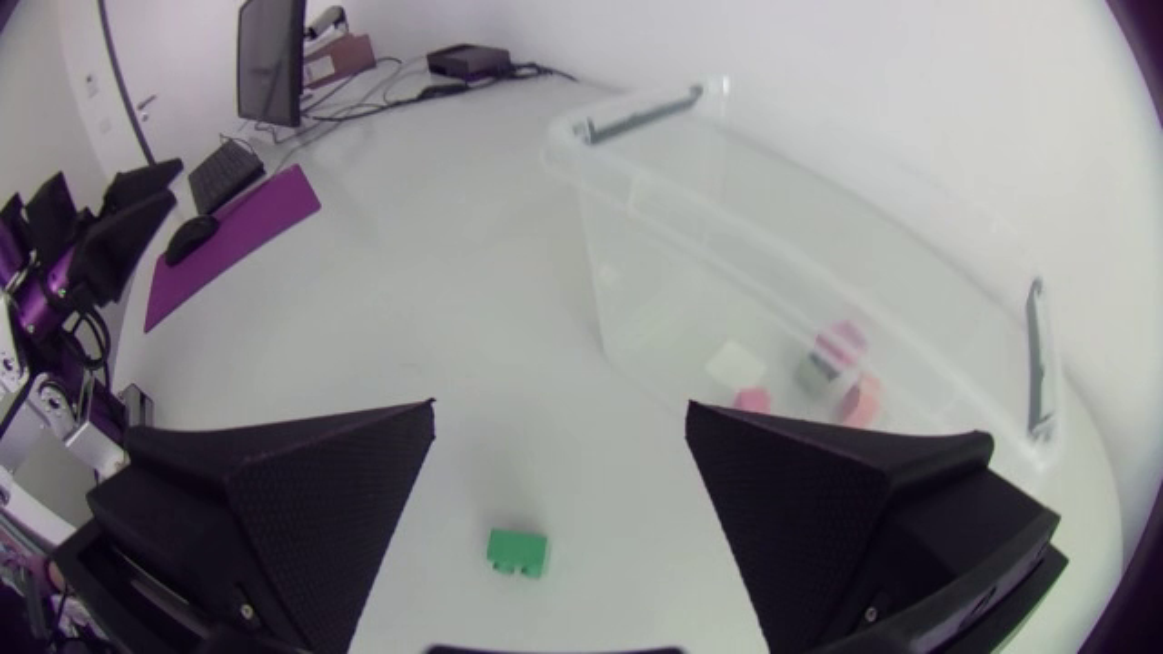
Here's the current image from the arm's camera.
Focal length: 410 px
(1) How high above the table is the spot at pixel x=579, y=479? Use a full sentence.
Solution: The spot at pixel x=579, y=479 is 0.0 centimetres above the table.
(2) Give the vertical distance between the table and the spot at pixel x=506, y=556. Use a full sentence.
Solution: Relative to the table, the height of the spot at pixel x=506, y=556 is 2.9 centimetres.
